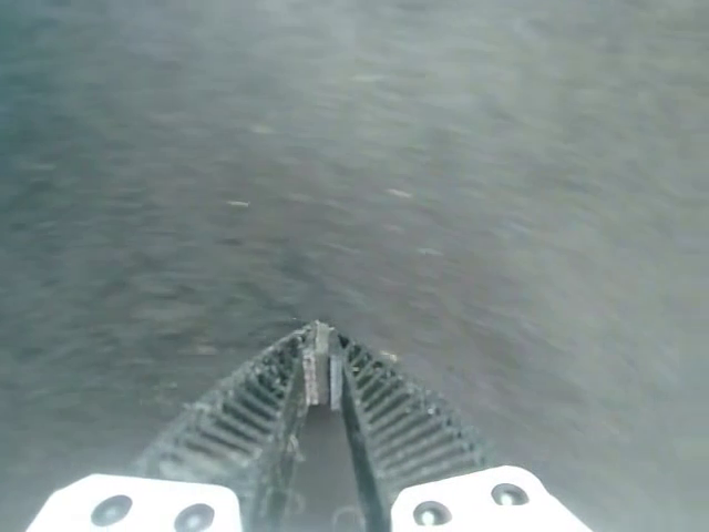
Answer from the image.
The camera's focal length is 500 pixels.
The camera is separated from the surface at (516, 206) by 12.2 cm.
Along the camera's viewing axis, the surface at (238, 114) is 12.3 cm out.
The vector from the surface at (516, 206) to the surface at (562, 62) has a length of 3.4 cm.
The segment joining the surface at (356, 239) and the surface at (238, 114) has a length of 4.3 cm.
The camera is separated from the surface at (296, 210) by 12.9 cm.
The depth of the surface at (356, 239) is 13.4 cm.
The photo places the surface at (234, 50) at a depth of 12.0 cm.
